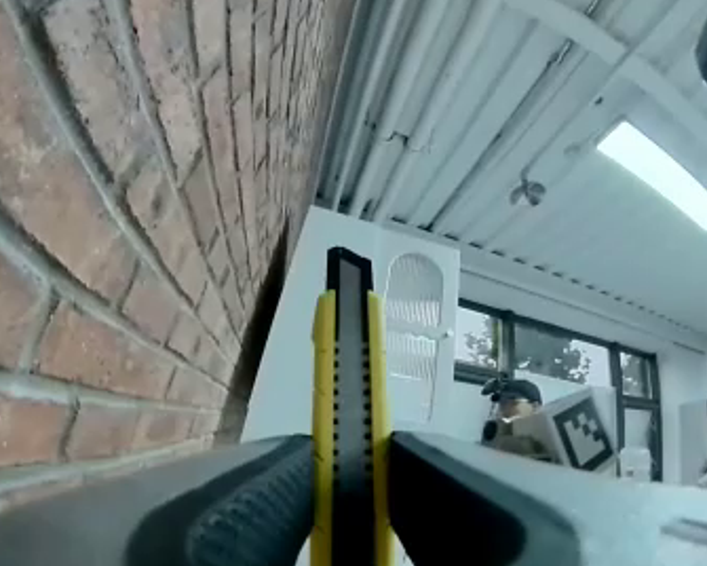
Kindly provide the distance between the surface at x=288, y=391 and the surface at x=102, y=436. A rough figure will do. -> 59 cm
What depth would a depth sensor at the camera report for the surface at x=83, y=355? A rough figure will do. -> 17 cm
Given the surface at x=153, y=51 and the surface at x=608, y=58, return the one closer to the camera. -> The surface at x=153, y=51
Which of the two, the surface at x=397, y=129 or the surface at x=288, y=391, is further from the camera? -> The surface at x=397, y=129
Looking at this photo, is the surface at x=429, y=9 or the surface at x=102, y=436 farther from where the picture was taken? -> The surface at x=429, y=9
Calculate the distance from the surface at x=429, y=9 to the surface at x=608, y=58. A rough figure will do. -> 80 cm
